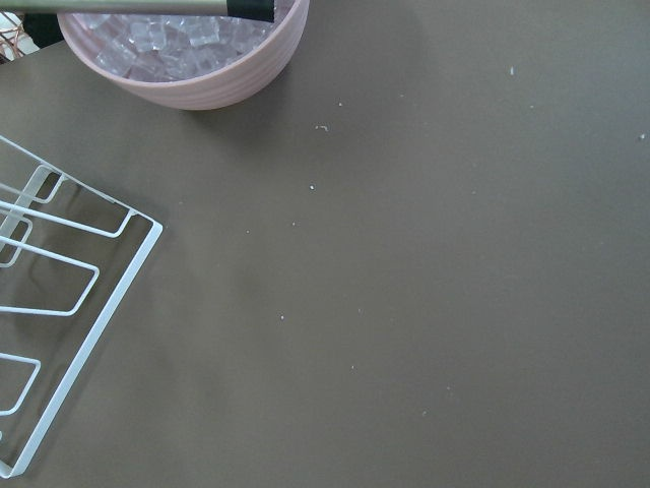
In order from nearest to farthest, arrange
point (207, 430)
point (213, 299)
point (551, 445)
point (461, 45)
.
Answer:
point (551, 445) → point (207, 430) → point (213, 299) → point (461, 45)

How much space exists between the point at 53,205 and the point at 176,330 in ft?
0.542

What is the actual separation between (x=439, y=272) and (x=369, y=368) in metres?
0.090

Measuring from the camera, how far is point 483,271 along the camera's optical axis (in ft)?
1.177

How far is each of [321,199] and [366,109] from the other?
89 millimetres

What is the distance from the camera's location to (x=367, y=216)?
381 millimetres

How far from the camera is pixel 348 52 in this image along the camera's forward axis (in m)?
0.421

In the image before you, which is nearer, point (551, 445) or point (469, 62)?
point (551, 445)

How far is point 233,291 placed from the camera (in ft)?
1.246

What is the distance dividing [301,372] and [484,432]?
0.137m

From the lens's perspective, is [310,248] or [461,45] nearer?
[310,248]

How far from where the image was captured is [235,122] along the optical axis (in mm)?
418

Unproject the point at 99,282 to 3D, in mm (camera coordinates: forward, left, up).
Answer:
(396, 190, -30)

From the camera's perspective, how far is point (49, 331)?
0.390m

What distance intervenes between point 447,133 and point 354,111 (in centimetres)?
8.0

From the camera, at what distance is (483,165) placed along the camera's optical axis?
379 millimetres

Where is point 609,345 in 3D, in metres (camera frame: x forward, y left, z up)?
(0.335, -0.202, -0.070)

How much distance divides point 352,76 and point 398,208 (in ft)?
0.421

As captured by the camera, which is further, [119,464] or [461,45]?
[461,45]

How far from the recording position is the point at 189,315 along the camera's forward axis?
1.244 ft

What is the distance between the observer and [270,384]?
0.358m

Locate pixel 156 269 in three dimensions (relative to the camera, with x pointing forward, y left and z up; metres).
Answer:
(0.393, 0.140, -0.019)

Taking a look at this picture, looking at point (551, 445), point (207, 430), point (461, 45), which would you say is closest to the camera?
point (551, 445)
